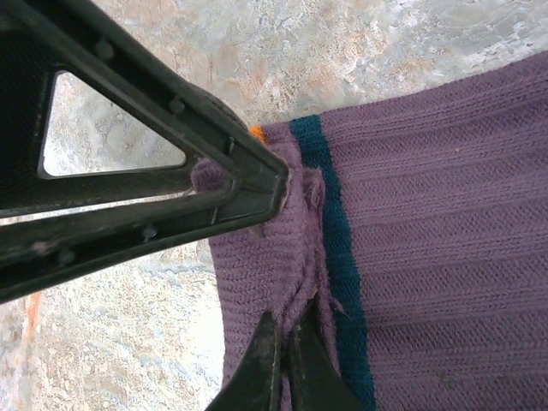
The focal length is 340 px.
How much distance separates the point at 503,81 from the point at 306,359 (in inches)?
3.81

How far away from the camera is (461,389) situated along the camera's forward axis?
85 mm

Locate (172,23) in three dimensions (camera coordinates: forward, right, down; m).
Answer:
(0.163, -0.051, -0.090)

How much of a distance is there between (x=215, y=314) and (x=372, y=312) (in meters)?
0.056

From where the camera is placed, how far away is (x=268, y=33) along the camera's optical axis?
138 mm

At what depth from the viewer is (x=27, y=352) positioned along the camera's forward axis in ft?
0.508

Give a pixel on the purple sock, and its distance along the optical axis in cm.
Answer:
(428, 214), 9.8 cm

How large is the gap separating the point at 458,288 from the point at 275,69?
10.1 cm

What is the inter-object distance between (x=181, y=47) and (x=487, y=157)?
0.446ft

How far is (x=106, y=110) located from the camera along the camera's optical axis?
0.551ft

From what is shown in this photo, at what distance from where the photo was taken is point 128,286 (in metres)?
0.139

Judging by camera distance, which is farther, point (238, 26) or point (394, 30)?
point (238, 26)

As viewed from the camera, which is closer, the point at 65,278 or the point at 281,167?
the point at 65,278

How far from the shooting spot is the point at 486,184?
9.4 centimetres

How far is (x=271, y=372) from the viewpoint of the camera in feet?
0.209

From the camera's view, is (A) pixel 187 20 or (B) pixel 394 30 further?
(A) pixel 187 20

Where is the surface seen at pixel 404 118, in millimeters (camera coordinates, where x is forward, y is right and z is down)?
(106, 41, -28)

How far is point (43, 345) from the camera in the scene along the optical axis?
152 millimetres
